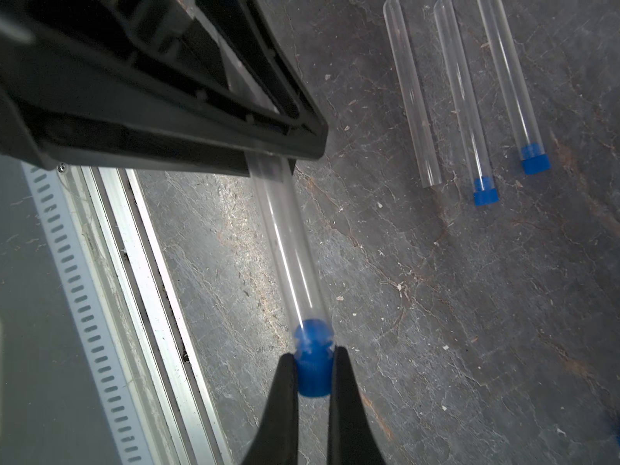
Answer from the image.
the test tube near (x=535, y=162) distance from lens (cm): 20
camera-to-blue stopper near (x=313, y=333) distance (cm): 9
3D distance between the test tube near (x=535, y=162) and the blue stopper near (x=313, y=333) (cm): 23
